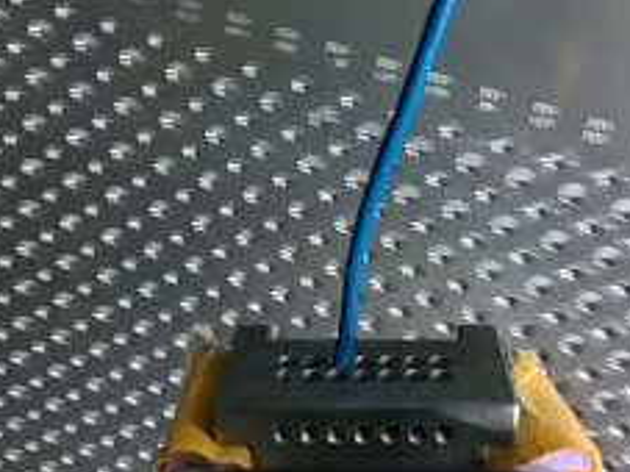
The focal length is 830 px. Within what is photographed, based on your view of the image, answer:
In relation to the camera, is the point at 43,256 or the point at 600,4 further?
the point at 43,256

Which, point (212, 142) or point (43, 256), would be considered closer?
point (212, 142)

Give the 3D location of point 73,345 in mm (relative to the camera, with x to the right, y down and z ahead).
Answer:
(-115, 52, 402)

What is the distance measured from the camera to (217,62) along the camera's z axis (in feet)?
1.088

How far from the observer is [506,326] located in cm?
33.7

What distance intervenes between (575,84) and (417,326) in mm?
117

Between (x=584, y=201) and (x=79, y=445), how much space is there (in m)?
0.274

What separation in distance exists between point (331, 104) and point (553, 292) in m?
0.114

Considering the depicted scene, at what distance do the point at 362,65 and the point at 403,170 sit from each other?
0.043m

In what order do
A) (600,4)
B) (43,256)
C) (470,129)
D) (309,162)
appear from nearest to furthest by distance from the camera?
(600,4) → (470,129) → (309,162) → (43,256)

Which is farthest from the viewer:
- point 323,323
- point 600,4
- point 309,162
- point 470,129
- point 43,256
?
point 43,256

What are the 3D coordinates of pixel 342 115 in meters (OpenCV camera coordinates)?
(0.011, -0.047, 0.325)

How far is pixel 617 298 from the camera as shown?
320mm

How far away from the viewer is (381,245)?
0.339m

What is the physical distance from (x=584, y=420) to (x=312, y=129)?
0.164 metres

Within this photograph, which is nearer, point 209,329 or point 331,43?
point 331,43

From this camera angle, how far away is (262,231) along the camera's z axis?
0.353 metres

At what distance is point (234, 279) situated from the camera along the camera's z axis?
0.367 m

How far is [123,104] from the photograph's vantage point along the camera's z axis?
0.353 m

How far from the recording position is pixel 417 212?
33.0 cm

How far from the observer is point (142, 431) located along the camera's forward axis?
0.409 metres

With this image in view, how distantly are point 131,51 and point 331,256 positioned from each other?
11.5cm

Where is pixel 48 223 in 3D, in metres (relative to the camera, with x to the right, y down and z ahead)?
(-0.119, -0.005, 0.381)
